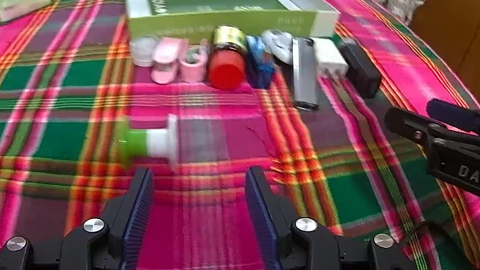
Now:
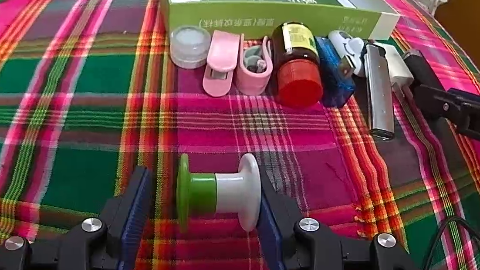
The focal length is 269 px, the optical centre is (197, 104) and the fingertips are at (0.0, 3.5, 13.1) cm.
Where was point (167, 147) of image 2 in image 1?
[121, 118]
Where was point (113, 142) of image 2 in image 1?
[85, 116]
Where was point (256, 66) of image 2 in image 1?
[192, 59]
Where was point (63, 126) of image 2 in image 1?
[52, 109]
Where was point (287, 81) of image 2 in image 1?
[213, 67]
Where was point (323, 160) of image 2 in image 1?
[245, 125]
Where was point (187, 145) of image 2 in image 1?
[136, 116]
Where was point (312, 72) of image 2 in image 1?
[235, 59]
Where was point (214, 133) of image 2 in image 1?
[157, 108]
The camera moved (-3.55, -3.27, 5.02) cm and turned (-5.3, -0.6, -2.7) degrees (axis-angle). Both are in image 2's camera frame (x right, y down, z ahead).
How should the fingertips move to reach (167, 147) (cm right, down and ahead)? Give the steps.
In image 1: (121, 118)
Lens distortion: small
Corrected for the turn = (121, 118) rotated by (5.3, 0.6, 2.7) degrees = (124, 90)
Parallax in y = 90 − 147 = -57 px
Pixels from centre = 90 − 104 = -14 px
Depth = (focal length × move down − pixels from centre × move ahead) / parallax = (269 × (-3.27) − (-14) × 5.02) / (-57) = (-879.63 − (-70.28)) / (-57) = -809.35 / (-57) = 14.2 cm
Right of the camera = (x − centre x) × depth / focal length = (167 − 197) × 14.2 / 269 = -1.6 cm
Down from the camera = (y − centre y) × depth / focal length = (147 − 104) × 14.2 / 269 = 2.3 cm
Offset = (right, down, depth) − fingertips = (-1.6, 2.3, 14.2) − (0.0, 3.5, 13.1) = (-1.6, -1.2, 1.1) cm
Between the fingers? maybe
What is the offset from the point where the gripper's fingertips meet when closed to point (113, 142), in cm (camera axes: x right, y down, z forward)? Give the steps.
In image 1: (85, 116)
Lens distortion: small
Corrected for the turn = (85, 116) rotated by (5.3, 0.6, 2.7) degrees = (88, 86)
Parallax in y = 86 − 142 = -56 px
Pixels from centre = 86 − 104 = -18 px
Depth = (focal length × move down − pixels from centre × move ahead) / parallax = (269 × (-3.27) − (-18) × 5.02) / (-56) = (-879.63 − (-90.36)) / (-56) = -789.27 / (-56) = 14.1 cm
Right of the camera ≈ -4.6 cm
Down from the camera ≈ 2.1 cm
Offset = (right, down, depth) − fingertips = (-4.6, 2.1, 14.1) − (0.0, 3.5, 13.1) = (-4.6, -1.4, 1.0) cm
Between the fingers? maybe
